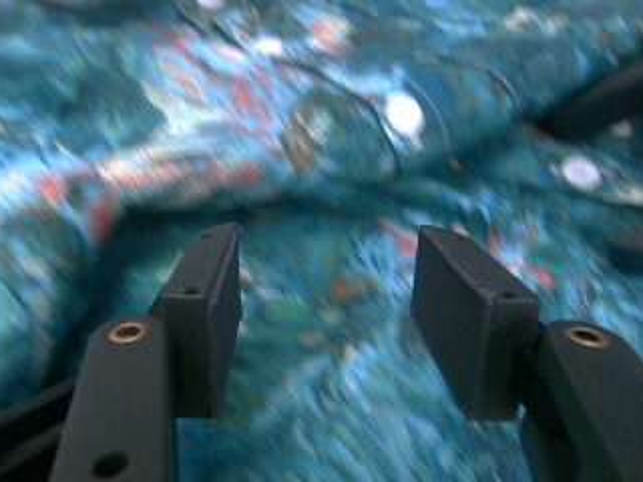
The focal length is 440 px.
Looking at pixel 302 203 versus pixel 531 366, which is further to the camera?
pixel 302 203

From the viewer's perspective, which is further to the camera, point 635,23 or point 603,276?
point 635,23

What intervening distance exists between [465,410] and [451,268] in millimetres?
26

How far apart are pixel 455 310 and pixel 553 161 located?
0.12 m

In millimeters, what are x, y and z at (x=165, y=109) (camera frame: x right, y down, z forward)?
(-53, -45, 145)

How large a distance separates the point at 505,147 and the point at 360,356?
0.341ft

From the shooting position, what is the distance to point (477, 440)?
0.12 metres

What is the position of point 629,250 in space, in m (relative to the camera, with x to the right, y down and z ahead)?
(0.097, 0.003, 0.145)

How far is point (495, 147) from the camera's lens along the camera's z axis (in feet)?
0.57

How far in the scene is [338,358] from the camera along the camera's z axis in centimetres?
12.6

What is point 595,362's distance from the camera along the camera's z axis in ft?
0.21

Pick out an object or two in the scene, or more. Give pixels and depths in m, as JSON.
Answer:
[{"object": "white button", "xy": [404, 113], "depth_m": 0.150}, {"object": "teal patterned shirt", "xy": [286, 151], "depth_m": 0.137}]

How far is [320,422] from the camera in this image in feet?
0.38

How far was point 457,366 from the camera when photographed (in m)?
0.08

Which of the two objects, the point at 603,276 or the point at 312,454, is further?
the point at 603,276

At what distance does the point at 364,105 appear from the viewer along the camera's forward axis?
5.88 inches

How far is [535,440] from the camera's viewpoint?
0.231ft

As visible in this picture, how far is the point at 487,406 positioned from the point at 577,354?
1.9 cm
